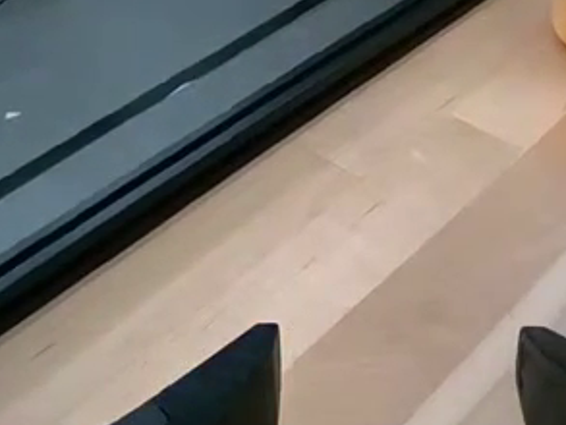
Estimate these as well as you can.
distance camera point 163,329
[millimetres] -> Approximately 255 millimetres.
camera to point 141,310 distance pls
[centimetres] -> Looks like 26.3 centimetres.
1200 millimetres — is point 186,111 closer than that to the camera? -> Nope.
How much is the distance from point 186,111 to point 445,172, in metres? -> The distance is about 1.574 metres.
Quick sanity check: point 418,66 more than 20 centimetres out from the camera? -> Yep.
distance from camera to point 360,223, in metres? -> The camera is 0.281 metres from point 360,223.
